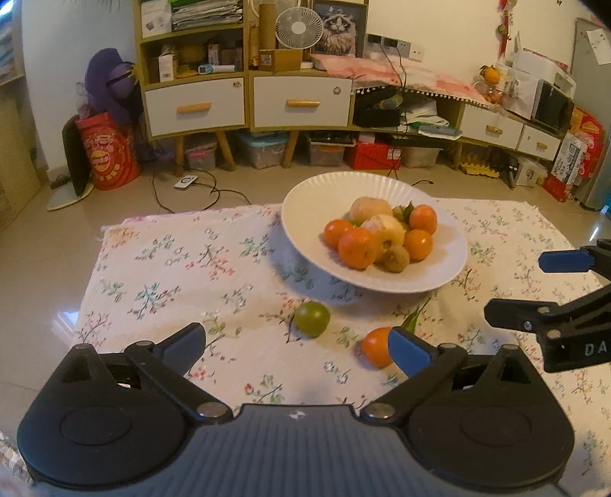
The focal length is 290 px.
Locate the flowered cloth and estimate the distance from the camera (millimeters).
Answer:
[172,274], 276 millimeters

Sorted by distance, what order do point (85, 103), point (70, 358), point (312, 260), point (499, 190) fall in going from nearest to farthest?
point (70, 358) < point (312, 260) < point (85, 103) < point (499, 190)

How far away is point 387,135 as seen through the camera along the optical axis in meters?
1.096

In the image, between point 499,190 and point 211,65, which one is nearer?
point 211,65

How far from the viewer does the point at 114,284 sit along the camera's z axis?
262 millimetres

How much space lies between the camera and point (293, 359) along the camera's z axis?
22.5cm

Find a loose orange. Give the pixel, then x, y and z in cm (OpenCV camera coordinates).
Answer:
(377, 351), at (6.4, 7.1, 21.3)

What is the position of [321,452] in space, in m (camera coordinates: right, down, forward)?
(0.005, 0.038, 0.047)

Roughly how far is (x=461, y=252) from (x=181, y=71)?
3.490 ft

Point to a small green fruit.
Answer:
(311,320)

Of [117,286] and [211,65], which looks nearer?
[117,286]

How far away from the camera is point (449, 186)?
1132 millimetres

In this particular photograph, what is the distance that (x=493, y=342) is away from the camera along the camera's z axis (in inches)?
8.97

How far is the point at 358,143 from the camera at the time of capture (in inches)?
42.76

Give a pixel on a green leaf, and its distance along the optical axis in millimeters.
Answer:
(415, 320), 252 millimeters

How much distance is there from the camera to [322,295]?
0.903 ft

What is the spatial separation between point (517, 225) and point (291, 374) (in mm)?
453

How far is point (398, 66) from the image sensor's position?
91.6 centimetres

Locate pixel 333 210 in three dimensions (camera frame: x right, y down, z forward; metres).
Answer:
(0.046, -0.063, 0.345)

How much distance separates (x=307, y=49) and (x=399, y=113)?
464mm

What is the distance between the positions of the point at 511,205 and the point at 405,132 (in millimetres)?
730

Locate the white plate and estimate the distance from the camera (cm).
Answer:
[306,215], 31.6 cm
